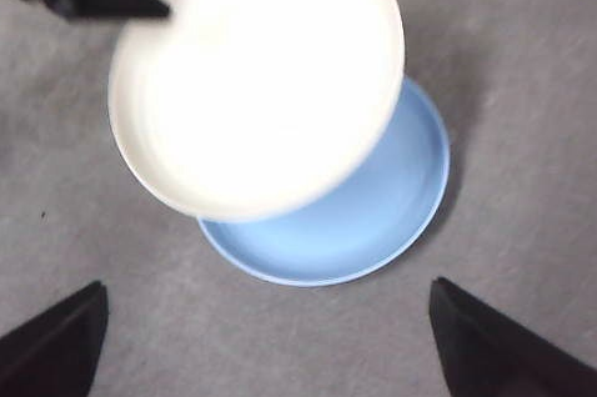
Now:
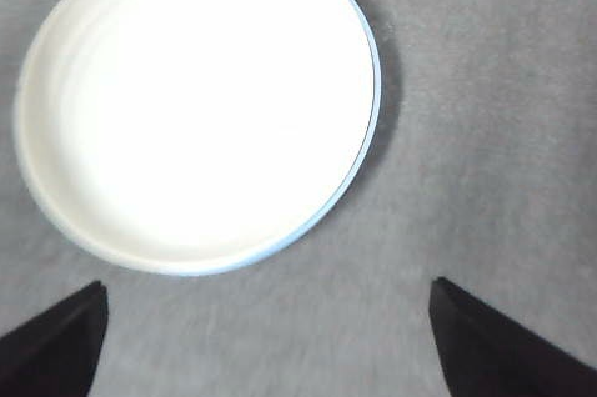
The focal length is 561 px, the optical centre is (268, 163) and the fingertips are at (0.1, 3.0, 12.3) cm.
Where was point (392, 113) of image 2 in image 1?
[452, 197]
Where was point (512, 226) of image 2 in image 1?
[535, 293]
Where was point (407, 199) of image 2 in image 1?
[456, 261]
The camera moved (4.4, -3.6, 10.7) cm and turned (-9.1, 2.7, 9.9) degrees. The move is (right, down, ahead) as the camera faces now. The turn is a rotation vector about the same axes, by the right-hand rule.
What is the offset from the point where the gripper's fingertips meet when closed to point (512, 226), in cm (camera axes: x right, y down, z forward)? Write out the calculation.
Same point in image 1: (535, 293)
Lens distortion: small
Without the rotation = (535, 293) rotated by (9.1, -2.7, -9.9) degrees = (509, 157)
Parallax in y = 157 − 226 = -69 px
Pixels from centre = 157 − 163 = -6 px
Depth = (focal length × move down − pixels from centre × move ahead) ÷ parallax = (561 × (-3.6) − (-6) × 10.7) ÷ (-69) = (-2019.6 − (-64.2)) ÷ (-69) = -1955.4 ÷ (-69) = 28.3 cm
Right of the camera = (x − centre x) × depth ÷ focal length = (512 − 268) × 28.3 ÷ 561 = 12.3 cm
Down from the camera = (y − centre y) × depth ÷ focal length = (226 − 163) × 28.3 ÷ 561 = 3.2 cm
From the fingertips = (right, down, depth) − fingertips = (12.3, 3.2, 28.3) − (0.1, 3.0, 12.3) = (12.2, 0.2, 16.0) cm
Is that point where the fingertips would close? no
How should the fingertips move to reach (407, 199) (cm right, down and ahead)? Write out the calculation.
Same point in image 1: (456, 261)
Lens distortion: small
Without the rotation = (456, 261) rotated by (9.1, -2.7, -9.9) degrees = (431, 140)
Parallax in y = 140 − 199 = -59 px
Pixels from centre = 140 − 163 = -23 px
Depth = (focal length × move down − pixels from centre × move ahead) ÷ parallax = (561 × (-3.6) − (-23) × 10.7) ÷ (-59) = (-2019.6 − (-246.1)) ÷ (-59) = -1773.5 ÷ (-59) = 30.1 cm
Right of the camera = (x − centre x) × depth ÷ focal length = (407 − 268) × 30.1 ÷ 561 = 7.5 cm
Down from the camera = (y − centre y) × depth ÷ focal length = (199 − 163) × 30.1 ÷ 561 = 1.9 cm
From the fingertips = (right, down, depth) − fingertips = (7.5, 1.9, 30.1) − (0.1, 3.0, 12.3) = (7.4, -1.1, 17.8) cm
Is that point where the fingertips would close? no
